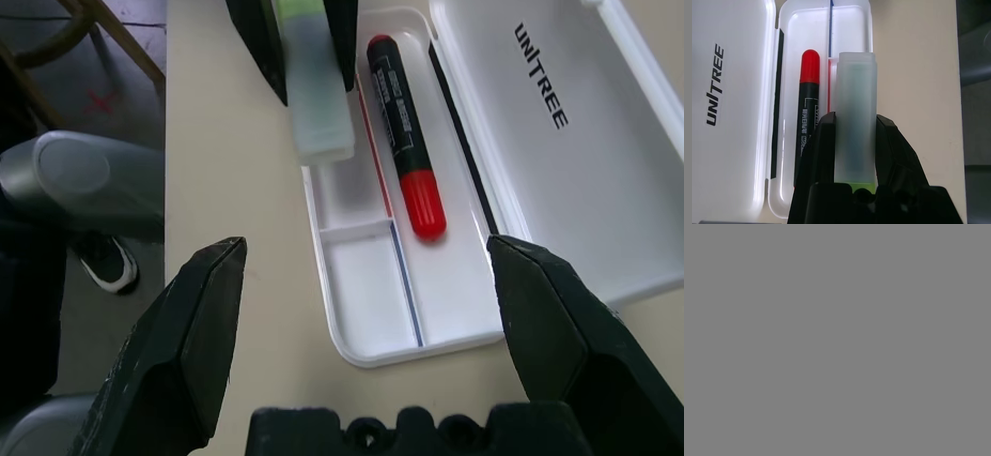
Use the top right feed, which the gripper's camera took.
Which has the larger distance to the camera, the pale green translucent stick located at 855,126 or the marker located at 809,107? -> The marker
How far is it from the pale green translucent stick located at 855,126 over to the marker located at 809,107? -> 0.062 m
I'd like the distance from the camera to the spot at pixel 777,10. -> 0.180 m
What is the depth value of the spot at pixel 771,16? -> 0.167 m
